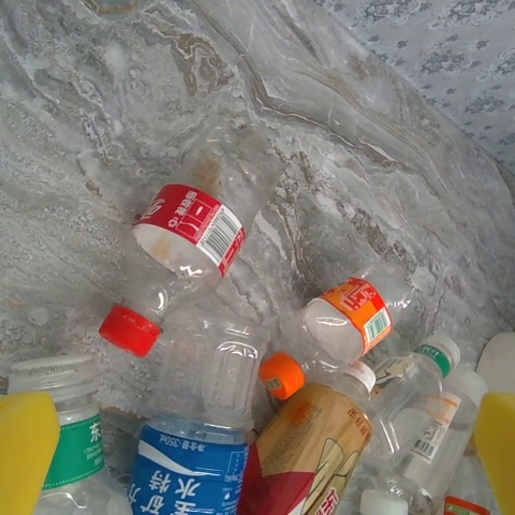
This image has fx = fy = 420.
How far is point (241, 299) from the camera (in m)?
0.325
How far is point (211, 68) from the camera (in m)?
0.326
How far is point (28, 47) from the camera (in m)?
0.243
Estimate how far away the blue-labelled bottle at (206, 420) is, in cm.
24.2
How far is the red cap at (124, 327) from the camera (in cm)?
22.6
